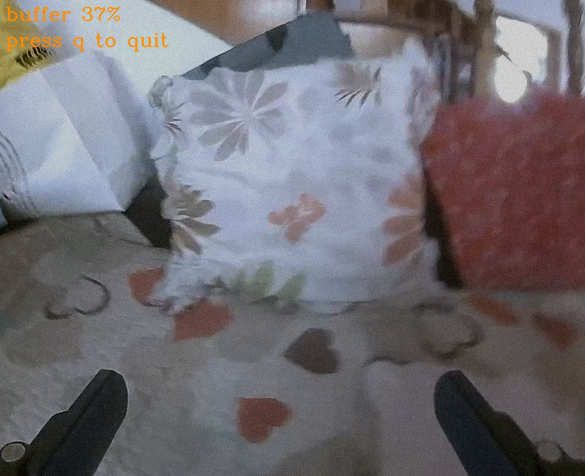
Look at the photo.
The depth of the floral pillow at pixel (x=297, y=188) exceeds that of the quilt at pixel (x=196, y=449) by 218 mm.
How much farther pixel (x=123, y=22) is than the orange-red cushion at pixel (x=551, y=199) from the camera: 138 mm.
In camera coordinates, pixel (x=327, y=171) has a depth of 504 mm.
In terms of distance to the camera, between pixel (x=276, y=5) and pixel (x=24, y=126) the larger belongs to pixel (x=276, y=5).
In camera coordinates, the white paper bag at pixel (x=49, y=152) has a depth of 537 mm.
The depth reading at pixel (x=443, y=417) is 95 mm.
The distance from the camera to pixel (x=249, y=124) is 530 mm.
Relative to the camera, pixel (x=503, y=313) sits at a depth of 502 mm.
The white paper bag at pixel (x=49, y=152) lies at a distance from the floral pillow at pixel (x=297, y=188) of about 451 mm.
